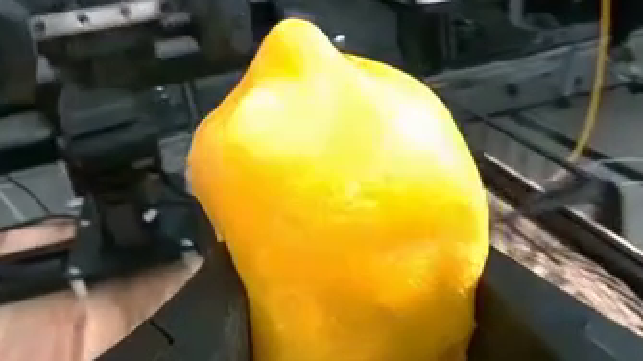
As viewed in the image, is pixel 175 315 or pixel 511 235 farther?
pixel 511 235

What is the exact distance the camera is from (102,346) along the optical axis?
0.497m

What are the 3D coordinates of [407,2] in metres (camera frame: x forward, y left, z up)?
(2.317, -0.320, 0.665)

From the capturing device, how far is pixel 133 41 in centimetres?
29.1

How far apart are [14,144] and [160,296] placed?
47.1cm

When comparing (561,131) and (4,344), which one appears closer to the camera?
(4,344)

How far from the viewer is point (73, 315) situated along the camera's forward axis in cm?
54.4

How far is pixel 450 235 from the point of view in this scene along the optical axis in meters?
0.088

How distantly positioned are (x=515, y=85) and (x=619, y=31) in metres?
0.660

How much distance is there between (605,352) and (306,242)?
0.038 metres

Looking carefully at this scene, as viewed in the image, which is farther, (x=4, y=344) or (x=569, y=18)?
(x=569, y=18)

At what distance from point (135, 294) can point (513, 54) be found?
10.758ft

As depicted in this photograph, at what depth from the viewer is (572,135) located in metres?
2.768

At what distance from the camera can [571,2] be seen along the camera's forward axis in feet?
7.977

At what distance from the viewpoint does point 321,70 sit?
0.311 feet

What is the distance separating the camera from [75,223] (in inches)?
26.03

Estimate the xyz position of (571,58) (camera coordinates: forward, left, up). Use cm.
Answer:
(331.4, -131.3, 64.7)

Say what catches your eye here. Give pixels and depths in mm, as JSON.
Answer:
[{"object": "yellow lemon", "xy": [340, 244], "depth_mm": 86}]
